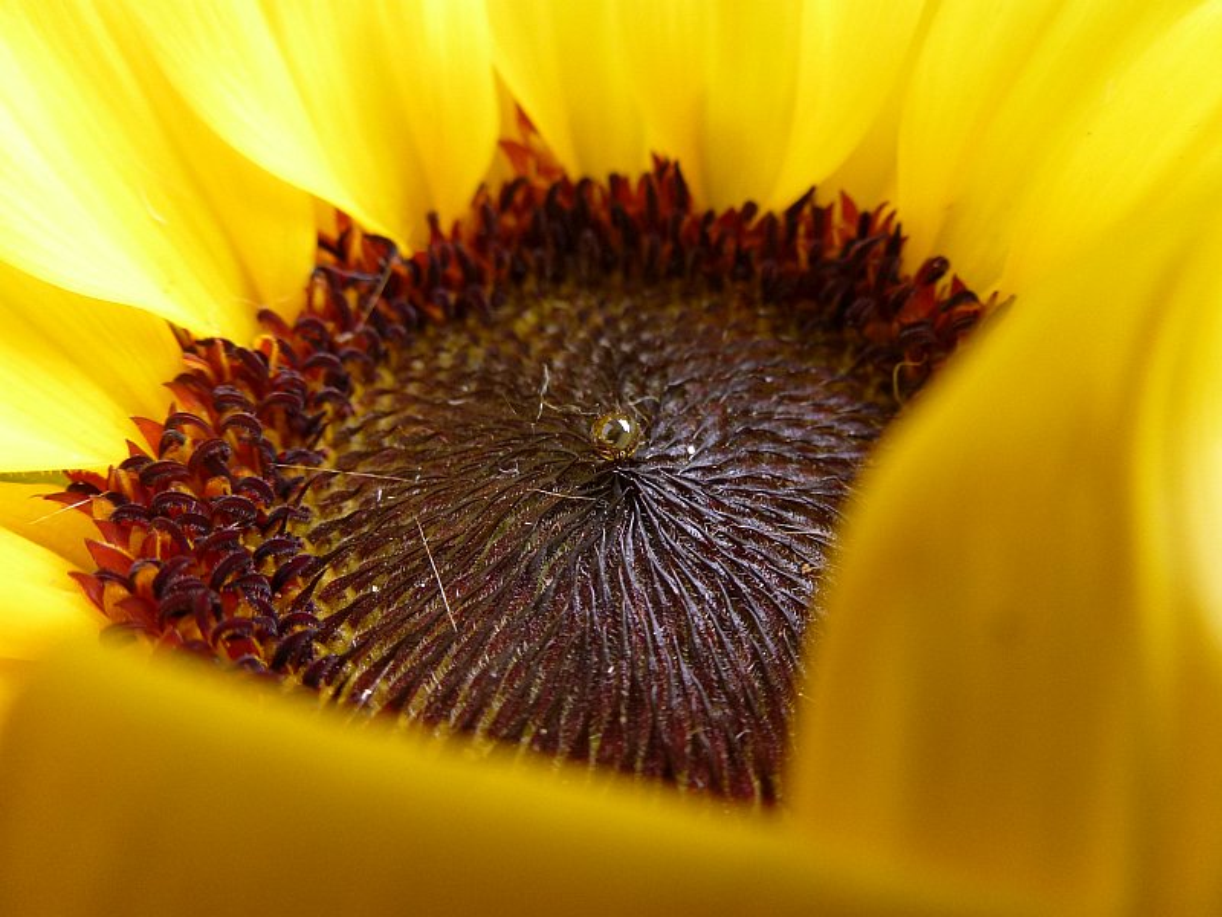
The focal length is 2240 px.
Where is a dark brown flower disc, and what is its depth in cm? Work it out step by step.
Pixel: (532, 471)
Endpoints: (81, 578), (975, 318)
Span in pixels = √((975 - 81)² + (578 - 318)²) = 931 px
Physical span ≈ 5.0 cm
Distance = focal length · physical span / span in pixels = 2240 · 5.0 / 931 = 12.0 cm
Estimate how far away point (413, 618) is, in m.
0.114
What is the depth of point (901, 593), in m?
0.078
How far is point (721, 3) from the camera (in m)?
0.133
